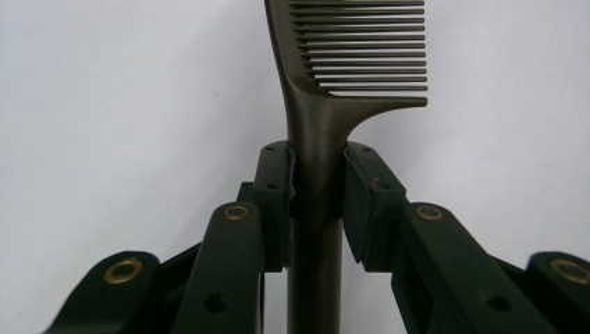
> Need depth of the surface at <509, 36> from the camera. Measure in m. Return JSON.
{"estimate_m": 0.168}
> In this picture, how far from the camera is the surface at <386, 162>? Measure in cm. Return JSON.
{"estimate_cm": 15.4}
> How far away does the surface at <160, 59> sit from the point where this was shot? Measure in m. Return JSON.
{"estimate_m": 0.175}
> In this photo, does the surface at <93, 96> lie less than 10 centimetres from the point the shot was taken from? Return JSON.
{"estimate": false}
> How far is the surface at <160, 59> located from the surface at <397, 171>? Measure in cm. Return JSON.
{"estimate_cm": 14.7}
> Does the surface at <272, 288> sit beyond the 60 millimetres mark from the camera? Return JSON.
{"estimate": true}
